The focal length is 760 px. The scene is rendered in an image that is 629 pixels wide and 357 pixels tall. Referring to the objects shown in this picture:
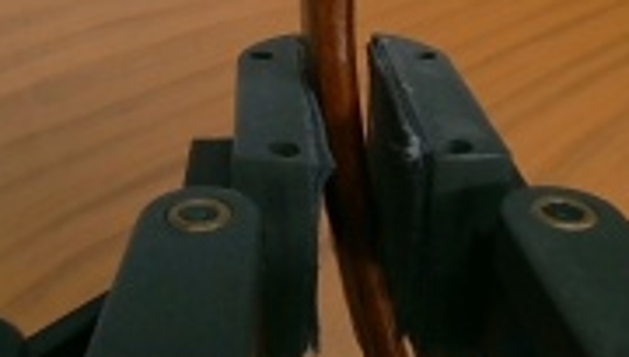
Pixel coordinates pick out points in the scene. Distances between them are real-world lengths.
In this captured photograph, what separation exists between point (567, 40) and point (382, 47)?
0.428 feet

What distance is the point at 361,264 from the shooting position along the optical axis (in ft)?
0.319

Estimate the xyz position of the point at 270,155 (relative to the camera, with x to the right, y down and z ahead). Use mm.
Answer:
(-5, -3, 81)

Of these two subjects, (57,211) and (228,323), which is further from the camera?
(57,211)

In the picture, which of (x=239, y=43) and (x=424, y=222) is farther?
(x=239, y=43)

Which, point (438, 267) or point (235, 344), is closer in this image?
point (235, 344)

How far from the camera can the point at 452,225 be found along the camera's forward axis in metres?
0.083

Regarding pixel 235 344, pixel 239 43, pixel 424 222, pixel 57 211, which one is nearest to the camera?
pixel 235 344

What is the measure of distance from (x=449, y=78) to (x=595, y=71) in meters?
0.140

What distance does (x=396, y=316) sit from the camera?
9.2cm

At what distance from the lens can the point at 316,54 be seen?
0.092 m

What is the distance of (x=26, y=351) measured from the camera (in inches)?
2.44

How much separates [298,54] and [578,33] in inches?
5.61

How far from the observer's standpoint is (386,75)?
0.326ft

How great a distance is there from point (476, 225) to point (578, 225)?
1.2cm

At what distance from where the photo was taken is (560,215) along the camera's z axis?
7.8 cm

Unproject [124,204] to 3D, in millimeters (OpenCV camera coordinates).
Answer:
(-40, 5, 157)

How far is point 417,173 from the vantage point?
84mm

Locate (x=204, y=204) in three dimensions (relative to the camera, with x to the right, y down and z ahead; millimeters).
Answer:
(-11, 2, 76)

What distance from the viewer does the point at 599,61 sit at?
0.222 m

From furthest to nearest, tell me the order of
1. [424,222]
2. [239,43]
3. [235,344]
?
[239,43] > [424,222] > [235,344]

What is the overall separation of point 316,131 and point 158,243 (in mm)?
27
